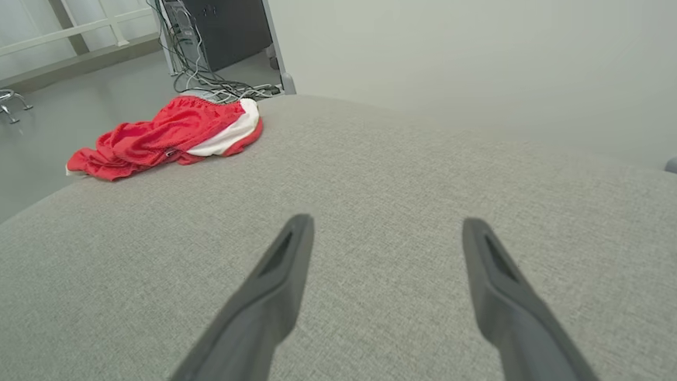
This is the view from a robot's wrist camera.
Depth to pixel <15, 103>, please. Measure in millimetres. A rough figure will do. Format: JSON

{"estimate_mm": 2606}

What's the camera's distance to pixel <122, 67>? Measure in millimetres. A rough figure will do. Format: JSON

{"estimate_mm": 2920}

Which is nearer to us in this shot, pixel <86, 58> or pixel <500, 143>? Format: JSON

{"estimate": "pixel <500, 143>"}

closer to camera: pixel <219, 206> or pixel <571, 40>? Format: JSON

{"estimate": "pixel <219, 206>"}

